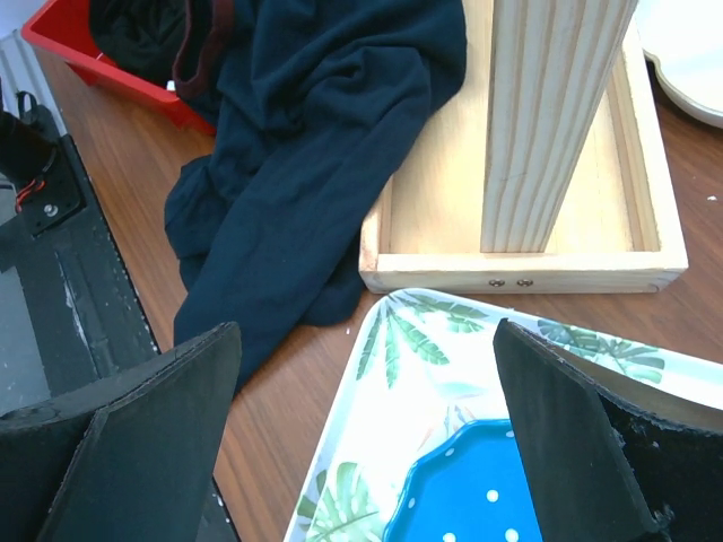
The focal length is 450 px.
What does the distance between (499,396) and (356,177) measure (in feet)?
0.70

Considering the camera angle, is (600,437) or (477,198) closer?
(600,437)

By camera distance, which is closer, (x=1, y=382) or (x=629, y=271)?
(x=629, y=271)

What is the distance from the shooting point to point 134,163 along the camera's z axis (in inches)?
20.56

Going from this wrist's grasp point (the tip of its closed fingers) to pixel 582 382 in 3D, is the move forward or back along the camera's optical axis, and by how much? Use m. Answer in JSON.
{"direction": "back", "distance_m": 0.059}

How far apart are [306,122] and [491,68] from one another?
27.4 cm

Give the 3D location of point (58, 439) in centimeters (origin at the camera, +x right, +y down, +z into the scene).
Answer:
(-4.5, 2.3, 6.3)

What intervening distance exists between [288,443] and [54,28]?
1.860ft

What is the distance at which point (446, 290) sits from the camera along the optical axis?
37.4cm

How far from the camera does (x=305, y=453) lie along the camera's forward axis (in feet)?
1.19

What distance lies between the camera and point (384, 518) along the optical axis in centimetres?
32.8

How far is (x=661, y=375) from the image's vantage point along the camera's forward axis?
12.82 inches

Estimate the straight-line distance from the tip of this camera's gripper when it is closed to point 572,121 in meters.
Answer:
0.14

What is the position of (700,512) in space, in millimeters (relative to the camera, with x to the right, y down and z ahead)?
(45, 32, 60)

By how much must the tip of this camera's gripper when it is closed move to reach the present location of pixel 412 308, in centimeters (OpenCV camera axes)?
(3.8, 0.9, 23.4)

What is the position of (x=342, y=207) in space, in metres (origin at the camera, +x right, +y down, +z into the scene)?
(-0.023, -0.059, 0.373)

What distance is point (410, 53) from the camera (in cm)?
40.2

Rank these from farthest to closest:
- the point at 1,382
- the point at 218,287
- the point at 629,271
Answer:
the point at 1,382 > the point at 218,287 > the point at 629,271

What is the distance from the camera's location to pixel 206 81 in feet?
1.40

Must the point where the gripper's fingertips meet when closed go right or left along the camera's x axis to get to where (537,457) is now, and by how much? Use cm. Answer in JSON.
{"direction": "right", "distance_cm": 4.4}

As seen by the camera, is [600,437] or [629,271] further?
[629,271]

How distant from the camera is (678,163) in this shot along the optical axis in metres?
0.39

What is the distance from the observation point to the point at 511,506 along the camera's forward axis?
0.999 feet

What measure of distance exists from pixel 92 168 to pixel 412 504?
52.0 centimetres

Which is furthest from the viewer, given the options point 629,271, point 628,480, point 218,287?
point 218,287

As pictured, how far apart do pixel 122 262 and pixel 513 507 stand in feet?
1.44

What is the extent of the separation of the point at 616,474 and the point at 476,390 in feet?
0.92
